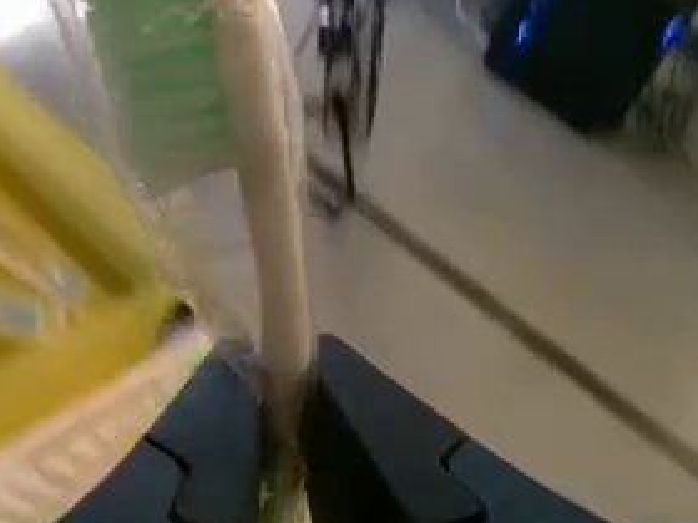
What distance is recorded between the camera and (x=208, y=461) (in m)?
0.069

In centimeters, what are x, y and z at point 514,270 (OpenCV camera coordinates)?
(39.2, 1.9, 207.4)

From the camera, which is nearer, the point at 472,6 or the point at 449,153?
the point at 449,153

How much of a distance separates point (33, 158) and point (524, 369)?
151.8cm

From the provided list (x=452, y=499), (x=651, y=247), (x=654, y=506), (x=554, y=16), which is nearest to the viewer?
(x=452, y=499)

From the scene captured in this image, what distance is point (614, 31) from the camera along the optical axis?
268.4 cm

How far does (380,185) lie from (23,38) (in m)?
1.088

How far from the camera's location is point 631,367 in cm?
196.2

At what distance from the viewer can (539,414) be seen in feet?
5.698

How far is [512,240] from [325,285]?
61.7 cm

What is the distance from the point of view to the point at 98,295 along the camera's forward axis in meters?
0.399

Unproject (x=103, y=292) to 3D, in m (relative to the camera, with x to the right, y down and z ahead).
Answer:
(-0.126, 0.016, 0.401)

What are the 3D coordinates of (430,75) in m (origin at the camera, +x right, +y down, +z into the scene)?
(0.256, -0.615, 2.728)

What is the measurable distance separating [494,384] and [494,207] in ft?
2.134

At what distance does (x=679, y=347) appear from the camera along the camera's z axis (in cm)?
208.5

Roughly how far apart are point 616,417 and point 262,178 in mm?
1855

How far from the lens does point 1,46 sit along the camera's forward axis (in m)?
2.095

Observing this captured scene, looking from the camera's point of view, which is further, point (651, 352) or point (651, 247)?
point (651, 247)

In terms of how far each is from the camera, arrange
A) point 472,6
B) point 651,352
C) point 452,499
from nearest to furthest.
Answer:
point 452,499 < point 651,352 < point 472,6

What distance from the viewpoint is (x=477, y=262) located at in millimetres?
2045

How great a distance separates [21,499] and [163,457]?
8.23 inches

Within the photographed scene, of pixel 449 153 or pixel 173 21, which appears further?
pixel 449 153

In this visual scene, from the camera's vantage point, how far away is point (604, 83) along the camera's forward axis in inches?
108.51
